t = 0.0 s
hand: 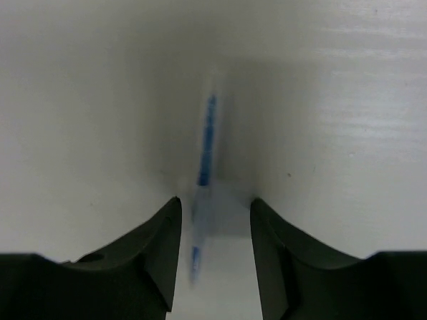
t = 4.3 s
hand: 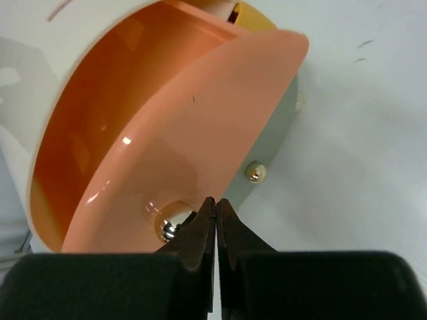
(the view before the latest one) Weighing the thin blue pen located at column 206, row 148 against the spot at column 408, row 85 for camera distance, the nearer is the spot at column 408, row 85.
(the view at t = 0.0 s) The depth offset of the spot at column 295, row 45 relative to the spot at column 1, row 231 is -4.2 in.
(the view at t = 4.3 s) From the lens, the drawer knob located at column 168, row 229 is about 5.3 in away.
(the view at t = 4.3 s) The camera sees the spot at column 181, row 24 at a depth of 6.5 in.
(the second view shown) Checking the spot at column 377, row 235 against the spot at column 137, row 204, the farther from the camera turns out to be the spot at column 377, row 235.
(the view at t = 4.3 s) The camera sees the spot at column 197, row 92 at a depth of 4.3 in.
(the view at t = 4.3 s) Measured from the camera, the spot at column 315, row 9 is 12.5 in away.
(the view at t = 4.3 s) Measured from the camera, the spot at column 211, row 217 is 4.5 in away.
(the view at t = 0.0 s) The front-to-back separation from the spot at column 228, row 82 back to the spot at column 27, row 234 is 3.6 in.
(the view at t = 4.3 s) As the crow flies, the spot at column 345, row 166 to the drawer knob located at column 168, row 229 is 8.7 in.
